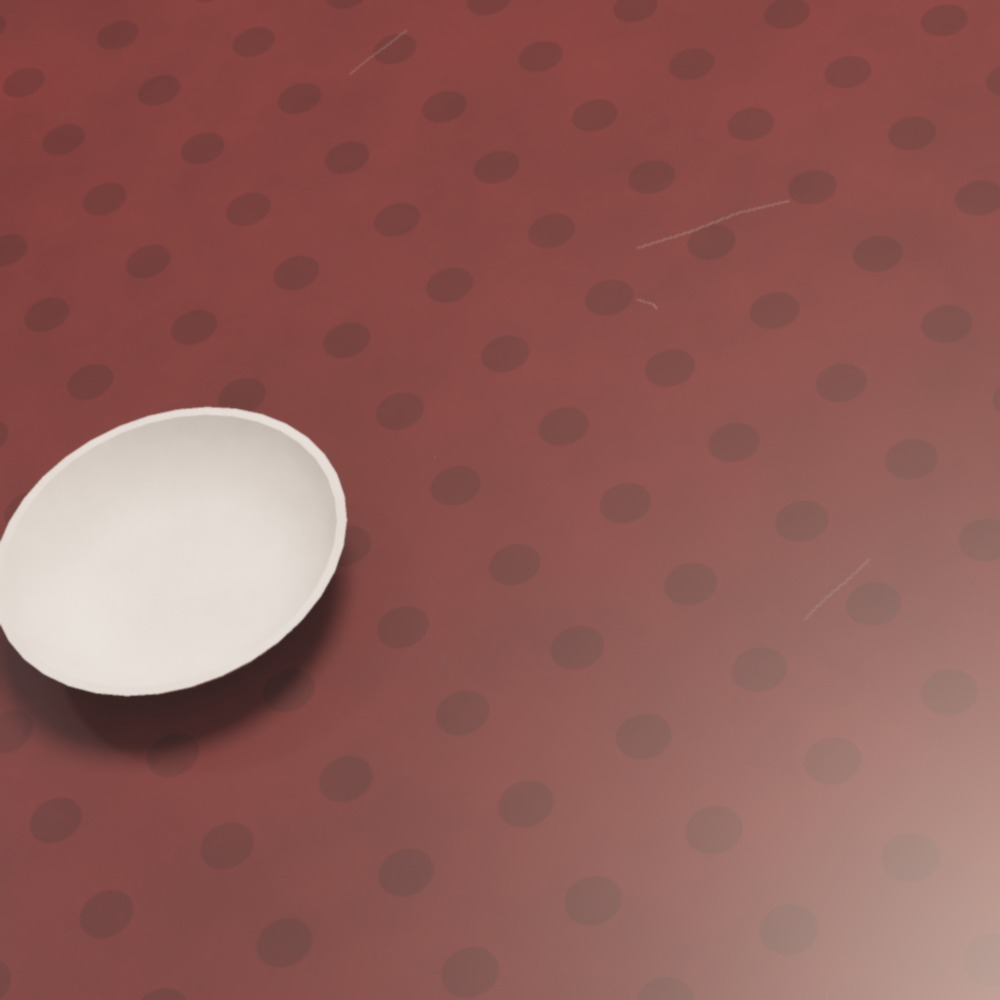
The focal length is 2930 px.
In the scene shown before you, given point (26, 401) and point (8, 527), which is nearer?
point (8, 527)

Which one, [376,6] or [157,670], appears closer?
[157,670]

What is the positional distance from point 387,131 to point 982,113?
8.32 inches

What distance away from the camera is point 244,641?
90.6cm

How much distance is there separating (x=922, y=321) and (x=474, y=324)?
0.149 meters

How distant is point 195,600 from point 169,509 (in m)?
0.041

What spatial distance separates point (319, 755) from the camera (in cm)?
87.9

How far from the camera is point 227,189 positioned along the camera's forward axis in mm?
1048

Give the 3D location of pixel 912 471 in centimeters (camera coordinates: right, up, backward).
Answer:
(12.7, 0.9, -90.3)

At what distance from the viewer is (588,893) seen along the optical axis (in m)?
0.829

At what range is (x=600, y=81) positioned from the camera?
1045mm

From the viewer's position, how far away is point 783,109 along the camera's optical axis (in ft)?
3.337

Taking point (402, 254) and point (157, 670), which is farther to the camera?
point (402, 254)

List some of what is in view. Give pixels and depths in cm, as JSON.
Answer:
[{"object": "bowl", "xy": [170, 551], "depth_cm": 93.7}]

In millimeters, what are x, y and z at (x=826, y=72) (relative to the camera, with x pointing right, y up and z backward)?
(114, 149, -1025)

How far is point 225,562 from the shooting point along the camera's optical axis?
93.0 cm

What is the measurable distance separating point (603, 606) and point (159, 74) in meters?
0.321

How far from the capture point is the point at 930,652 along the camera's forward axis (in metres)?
0.859
